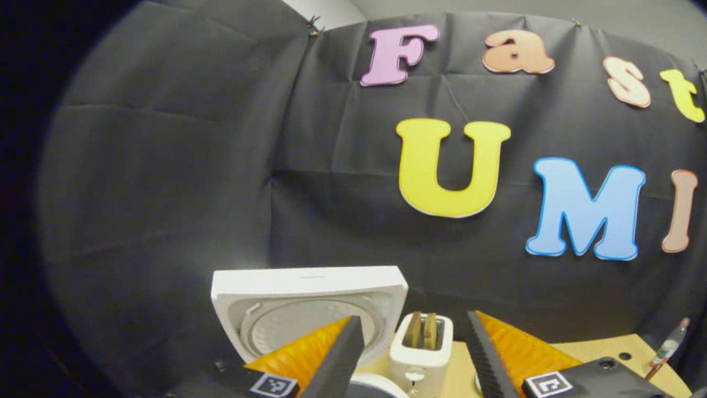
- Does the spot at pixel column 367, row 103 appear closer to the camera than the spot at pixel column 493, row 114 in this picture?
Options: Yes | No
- No
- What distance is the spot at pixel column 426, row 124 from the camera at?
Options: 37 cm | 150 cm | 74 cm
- 74 cm
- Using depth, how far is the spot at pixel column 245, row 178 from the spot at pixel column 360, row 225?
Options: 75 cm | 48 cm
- 48 cm
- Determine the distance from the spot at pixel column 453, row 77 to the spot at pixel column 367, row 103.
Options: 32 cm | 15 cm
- 32 cm
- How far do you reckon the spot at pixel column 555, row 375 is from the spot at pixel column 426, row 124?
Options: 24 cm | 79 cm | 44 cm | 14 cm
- 79 cm
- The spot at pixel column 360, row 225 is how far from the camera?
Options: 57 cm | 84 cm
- 84 cm
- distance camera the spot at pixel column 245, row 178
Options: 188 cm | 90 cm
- 90 cm
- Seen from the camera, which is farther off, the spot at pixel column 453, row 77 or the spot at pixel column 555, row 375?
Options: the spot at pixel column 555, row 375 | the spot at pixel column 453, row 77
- the spot at pixel column 453, row 77
